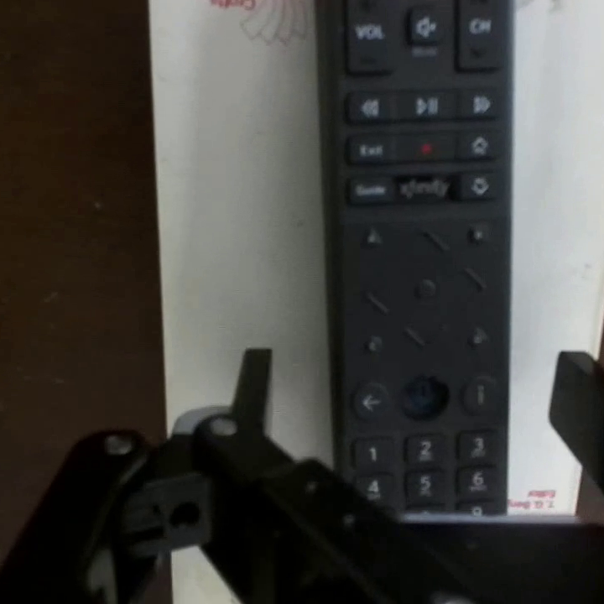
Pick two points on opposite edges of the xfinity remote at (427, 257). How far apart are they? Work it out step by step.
True size: about 4.4 cm
Edge pixels: (328, 257), (510, 257)
Apparent size = 510 - 328 = 182 px
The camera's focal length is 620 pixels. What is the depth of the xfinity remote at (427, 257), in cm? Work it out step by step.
Distance = focal length * true size / apparent size = 620 * 4.4 / 182 = 15.0 cm
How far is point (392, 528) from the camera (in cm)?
8.4
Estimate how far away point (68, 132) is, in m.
0.16
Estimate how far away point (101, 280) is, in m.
0.17
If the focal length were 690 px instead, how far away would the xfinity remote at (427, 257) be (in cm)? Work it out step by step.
Distance = focal length * true size / apparent size = 690 * 4.4 / 182 = 16.7 cm
